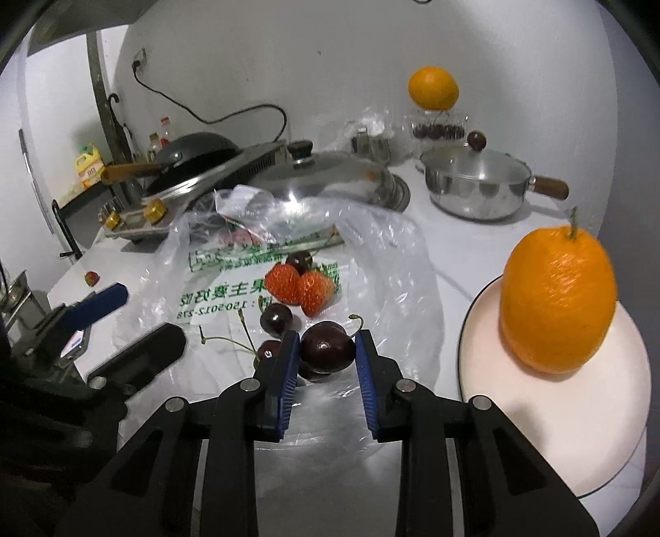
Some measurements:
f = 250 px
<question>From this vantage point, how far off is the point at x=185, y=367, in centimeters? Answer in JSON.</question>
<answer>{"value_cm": 19.2}</answer>
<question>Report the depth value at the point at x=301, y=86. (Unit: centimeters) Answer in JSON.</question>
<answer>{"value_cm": 52.5}</answer>
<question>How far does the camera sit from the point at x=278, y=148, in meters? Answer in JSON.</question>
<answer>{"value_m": 0.549}</answer>
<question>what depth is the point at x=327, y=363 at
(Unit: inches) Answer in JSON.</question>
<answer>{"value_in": 4.4}</answer>
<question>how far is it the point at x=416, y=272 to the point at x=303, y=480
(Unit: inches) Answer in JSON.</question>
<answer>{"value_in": 6.1}</answer>
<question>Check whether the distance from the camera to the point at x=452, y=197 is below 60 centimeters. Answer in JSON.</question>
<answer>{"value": true}</answer>
